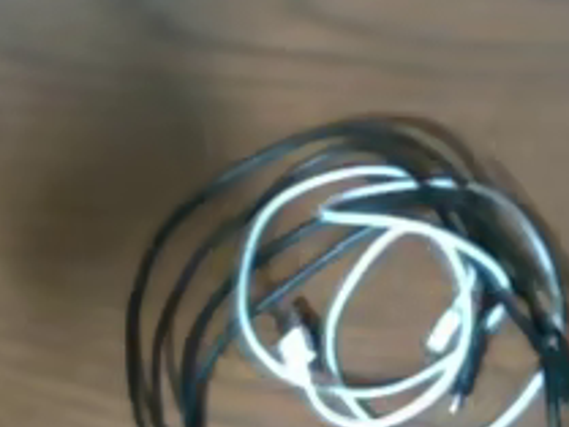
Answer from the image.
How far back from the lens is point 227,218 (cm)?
Around 41 centimeters.
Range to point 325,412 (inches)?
About 14 inches.
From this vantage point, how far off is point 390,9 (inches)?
Roughly 16 inches from the viewpoint.
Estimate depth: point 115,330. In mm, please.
Close to 415 millimeters.
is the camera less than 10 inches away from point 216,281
no
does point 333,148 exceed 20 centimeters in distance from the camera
yes
